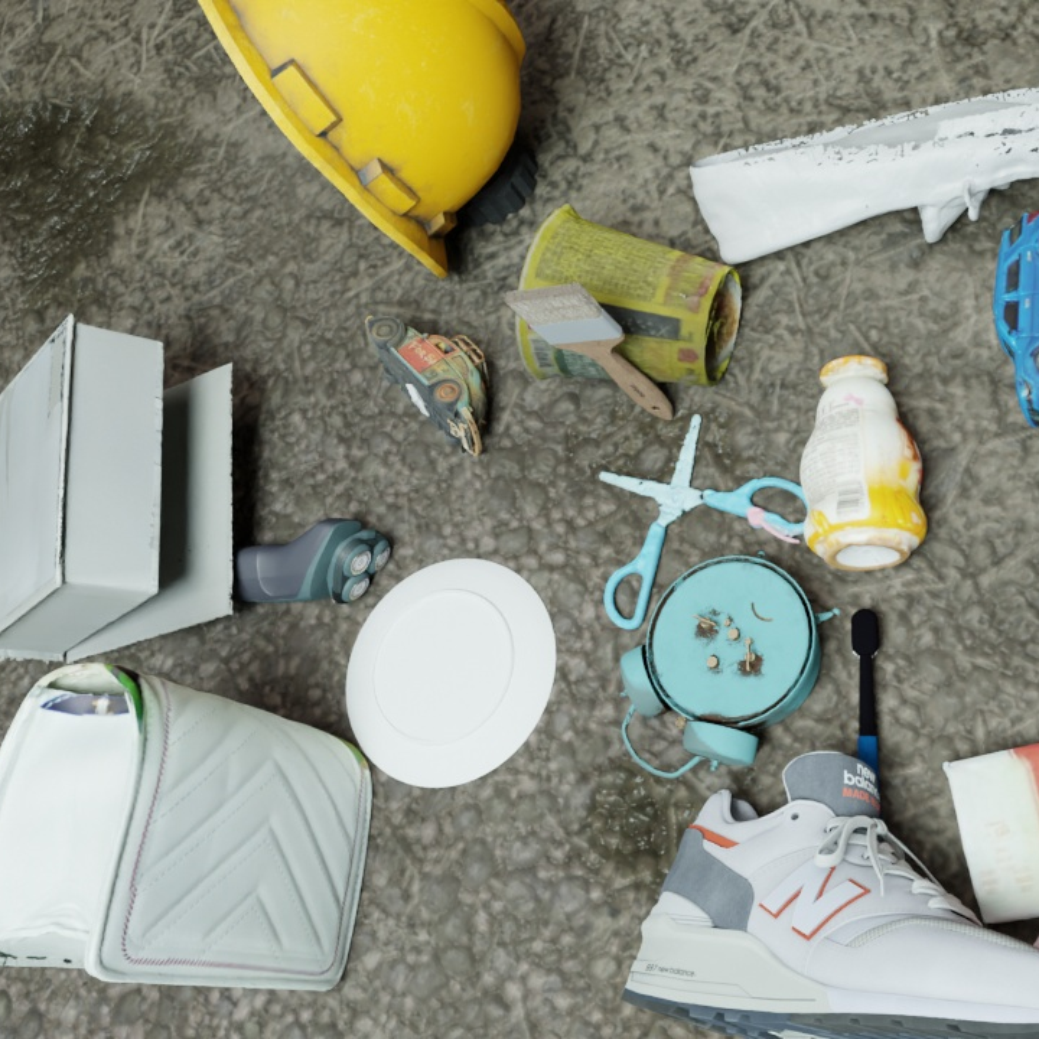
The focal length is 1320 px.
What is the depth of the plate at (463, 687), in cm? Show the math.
Opposite edges: (450, 559), (450, 787)
Actual size across the view ~ 13.1 cm
Size in the image = 787 - 559 = 228 px
Depth = focal length * actual size / size in the image = 1320 * 13.1 / 228 = 75.8 cm
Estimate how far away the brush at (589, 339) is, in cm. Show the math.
Opposite edges: (507, 293), (673, 417)
Actual size across the view ~ 11.2 cm
Size in the image = sqrt((673 - 507)**2 + (417 - 293)**2) = 207 px
Depth = focal length * actual size / size in the image = 1320 * 11.2 / 207 = 71.4 cm
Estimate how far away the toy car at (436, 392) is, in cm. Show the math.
Opposite edges: (365, 324), (482, 443)
Actual size across the view ~ 10.2 cm
Size in the image = sqrt((482 - 365)**2 + (443 - 324)**2) = 167 px
Depth = focal length * actual size / size in the image = 1320 * 10.2 / 167 = 80.6 cm
